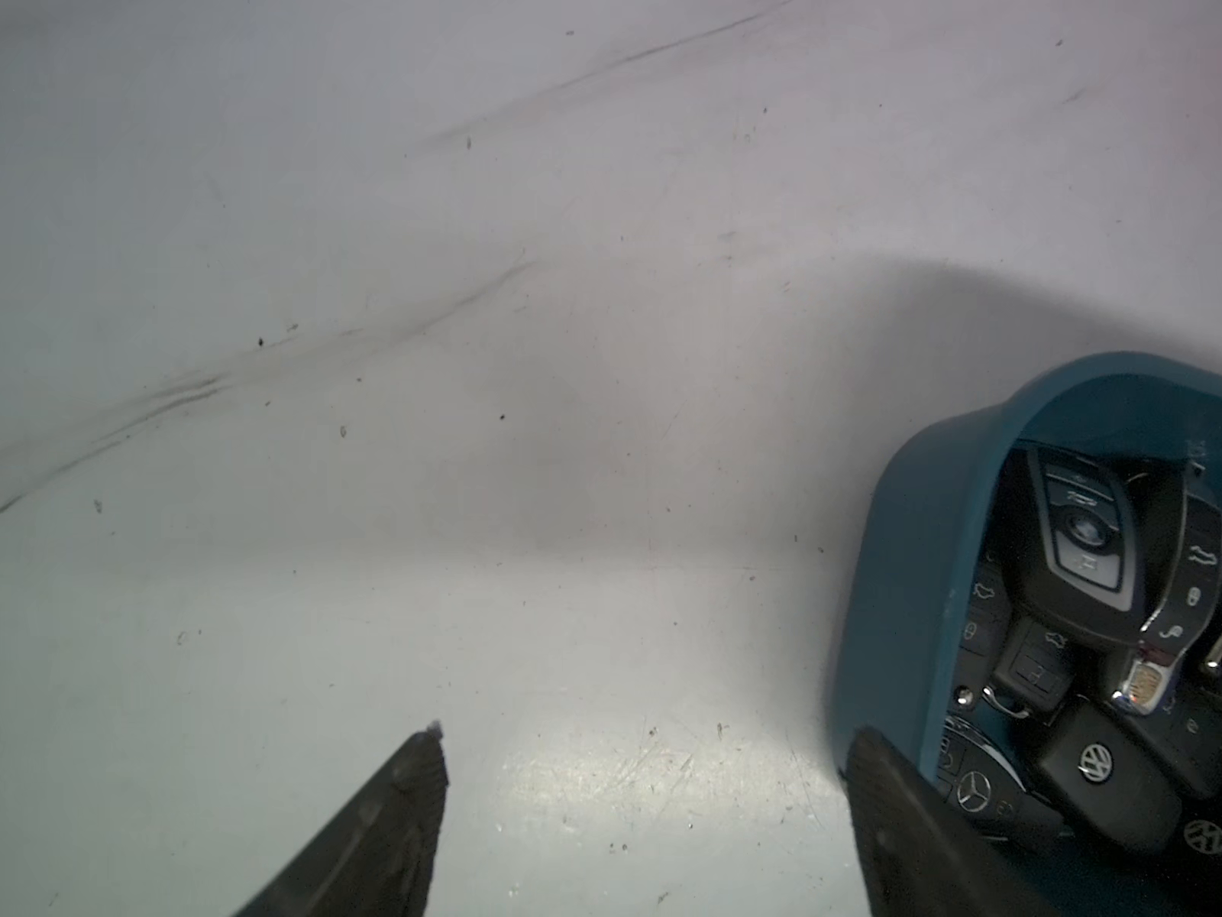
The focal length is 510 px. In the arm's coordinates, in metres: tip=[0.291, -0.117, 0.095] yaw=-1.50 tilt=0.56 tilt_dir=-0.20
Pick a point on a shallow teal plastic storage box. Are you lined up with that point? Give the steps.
Shallow teal plastic storage box: at (1116, 403)
Going straight down, the gripper lands at: (588, 635)
Error right in the image ≈ 0.149 m
Error up in the image ≈ 0.069 m
Image right, in the arm's axes = (cos(yaw), sin(yaw)) = (cos(-1.50), sin(-1.50)) = (0.071, -0.997)
Image up, in the arm's axes = (-sin(yaw), cos(yaw)) = (0.997, 0.071)
Move = error right × image right + error up × image up = 0.149 × (0.071, -0.997) + 0.069 × (0.997, 0.071) = (0.079, -0.144) m
Goal = tip + move = (0.291, -0.117) + (0.079, -0.144) = (0.370, -0.261) m
Distance to move = √(0.079² + (-0.144)²) = 0.164 m
Lined up (within 0.02 m)? 0.164 ≥ 0.02, so no
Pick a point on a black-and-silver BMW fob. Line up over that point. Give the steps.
Black-and-silver BMW fob: at (1076, 581)
Going straight down, the gripper lands at: (588, 635)
Error right in the image ≈ 0.137 m
Error up in the image ≈ 0.020 m
Image right, in the arm's axes = (cos(yaw), sin(yaw)) = (cos(-1.50), sin(-1.50)) = (0.071, -0.997)
Image up, in the arm's axes = (-sin(yaw), cos(yaw)) = (0.997, 0.071)
Move = error right × image right + error up × image up = 0.137 × (0.071, -0.997) + 0.020 × (0.997, 0.071) = (0.030, -0.135) m
Goal = tip + move = (0.291, -0.117) + (0.030, -0.135) = (0.321, -0.252) m
Distance to move = √(0.030² + (-0.135)²) = 0.138 m
Already lined up (within 0.02 m)? 0.138 ≥ 0.02, so no
